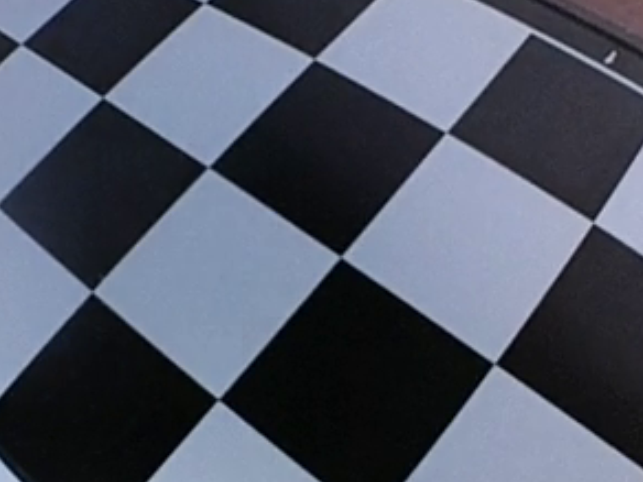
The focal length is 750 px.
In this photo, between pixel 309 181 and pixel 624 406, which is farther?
pixel 309 181

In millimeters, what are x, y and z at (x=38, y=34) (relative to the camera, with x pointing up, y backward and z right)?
(49, -162, -66)

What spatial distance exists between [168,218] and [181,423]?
38mm

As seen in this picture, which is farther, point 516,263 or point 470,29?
point 470,29

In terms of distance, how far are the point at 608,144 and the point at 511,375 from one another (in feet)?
0.16

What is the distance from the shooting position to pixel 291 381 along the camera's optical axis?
118 millimetres

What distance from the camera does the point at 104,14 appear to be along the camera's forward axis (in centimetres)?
16.2

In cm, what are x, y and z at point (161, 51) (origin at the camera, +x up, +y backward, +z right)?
(4.1, -15.4, -3.4)

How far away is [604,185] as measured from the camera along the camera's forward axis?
0.421 ft

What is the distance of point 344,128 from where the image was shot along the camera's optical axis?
13.9 centimetres

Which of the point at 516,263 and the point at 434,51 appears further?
the point at 434,51

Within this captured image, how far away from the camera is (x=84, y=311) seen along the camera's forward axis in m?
0.13

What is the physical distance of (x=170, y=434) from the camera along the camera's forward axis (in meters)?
0.12

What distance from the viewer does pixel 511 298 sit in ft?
0.40

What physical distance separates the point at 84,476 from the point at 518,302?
7.7 centimetres

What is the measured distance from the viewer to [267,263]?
5.05 inches

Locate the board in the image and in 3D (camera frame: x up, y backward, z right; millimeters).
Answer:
(236, 241), at (0, -131, -15)
